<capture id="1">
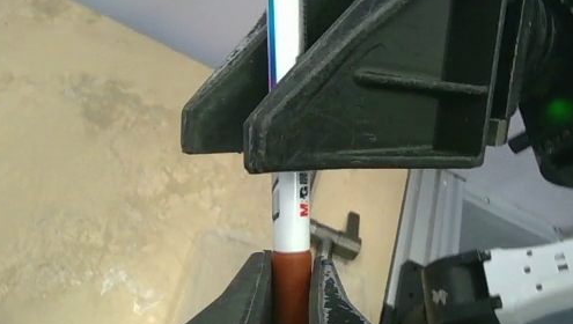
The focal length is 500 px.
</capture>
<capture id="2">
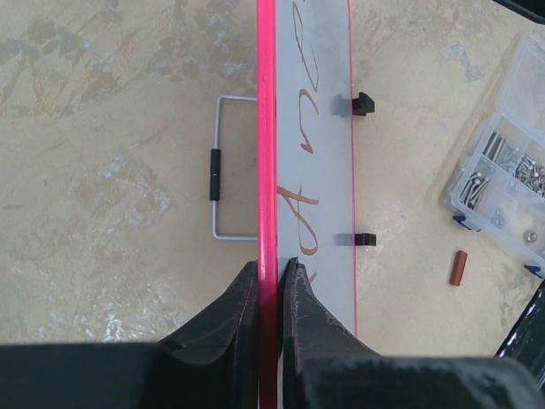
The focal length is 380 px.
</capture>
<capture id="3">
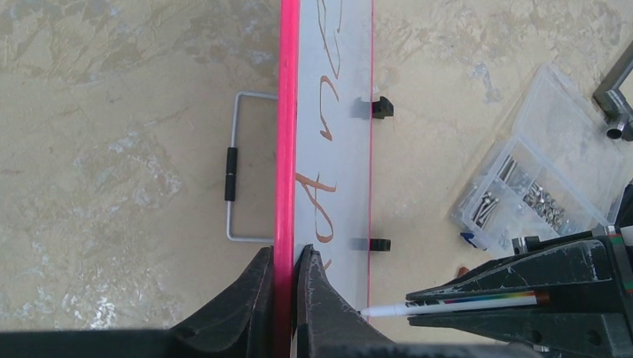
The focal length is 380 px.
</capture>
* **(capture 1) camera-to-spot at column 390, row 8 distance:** 12.9 cm
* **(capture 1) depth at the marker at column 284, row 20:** 12.8 cm
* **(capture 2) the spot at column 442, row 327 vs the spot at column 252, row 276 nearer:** the spot at column 252, row 276
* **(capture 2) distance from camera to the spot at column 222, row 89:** 41.4 cm
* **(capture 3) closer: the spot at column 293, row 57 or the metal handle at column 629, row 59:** the spot at column 293, row 57
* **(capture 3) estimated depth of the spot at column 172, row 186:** 36.8 cm
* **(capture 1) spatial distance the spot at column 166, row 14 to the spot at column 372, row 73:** 64.5 cm
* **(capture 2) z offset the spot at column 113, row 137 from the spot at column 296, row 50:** 22.3 cm
